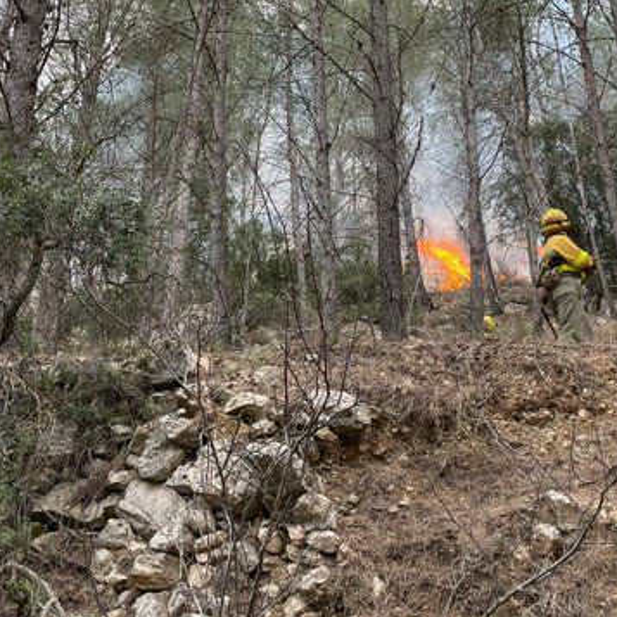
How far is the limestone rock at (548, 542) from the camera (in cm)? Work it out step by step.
Edges: (548, 523), (548, 557)
Actual span: about 15.7 cm
Span in pixels = 557 - 523 = 34 px
Focal length: about 680 px
Depth = focal length * actual span / span in pixels = 680 * 15.7 / 34 = 314.0 cm
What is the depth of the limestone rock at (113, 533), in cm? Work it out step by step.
Edges: (97, 536), (136, 536)
Actual span: about 19.5 cm
Span in pixels = 136 - 97 = 39 px
Depth = focal length * actual span / span in pixels = 680 * 19.5 / 39 = 340.0 cm
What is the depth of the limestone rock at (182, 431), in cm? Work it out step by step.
Edges: (162, 429), (201, 429)
Actual span: about 21.8 cm
Span in pixels = 201 - 162 = 39 px
Depth = focal length * actual span / span in pixels = 680 * 21.8 / 39 = 380.1 cm
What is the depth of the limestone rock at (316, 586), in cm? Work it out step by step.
Edges: (318, 566), (317, 603)
Actual span: about 16.9 cm
Span in pixels = sqrt((318 - 317)^2 + (603 - 566)^2) = 37 px
Depth = focal length * actual span / span in pixels = 680 * 16.9 / 37 = 310.6 cm
